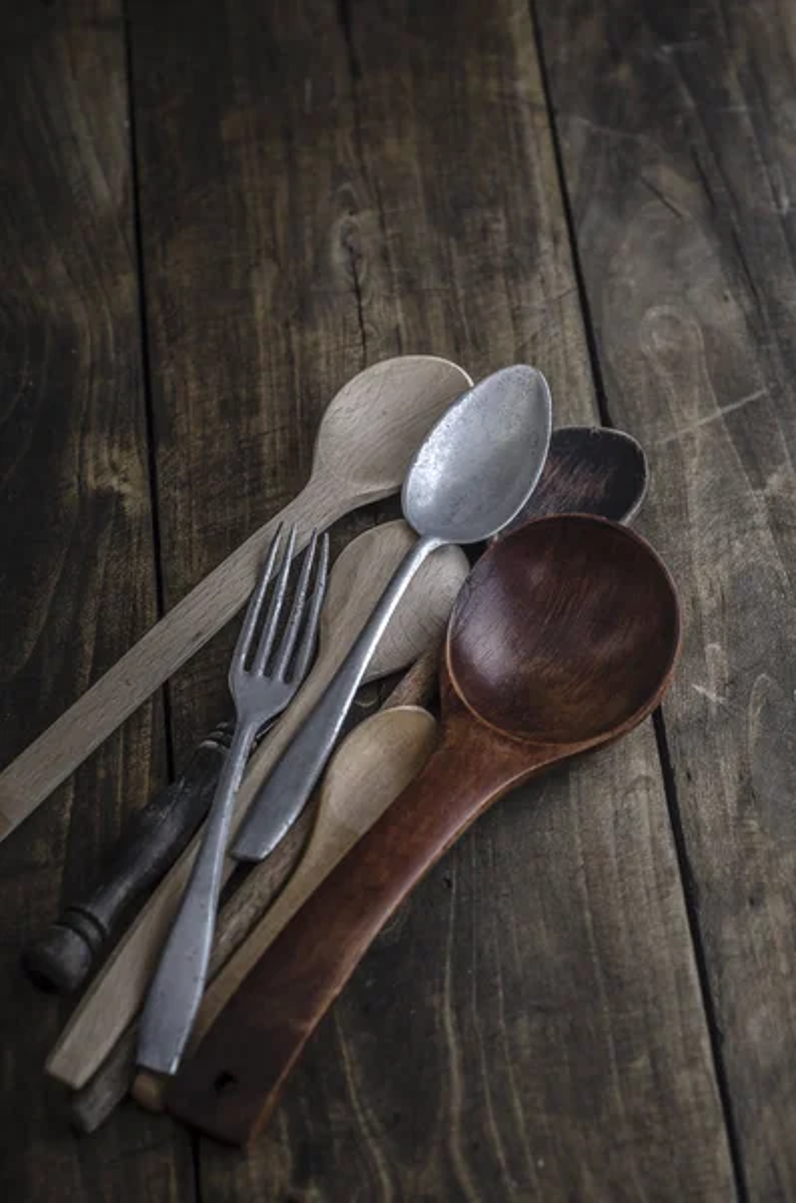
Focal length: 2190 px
What distance is the metal fork near (207, 865) from the camera at, in centimeters? No need to be exact. Just the number.
=> 64
The dark brown wooden spoon near (504, 726), the small wooden spoon near (560, 488): bigger?
=> small wooden spoon
What is the depth value of the small wooden spoon near (560, 488), in centimeters? No need to be exact. Just the number.
=> 73
The silver spoon near (442, 514): how long, in centimeters? No need to be exact. Just the number.
=> 19
I need the length of the metal fork near (207, 865). Answer in centimeters. No need to be exact. Just the number.
=> 16
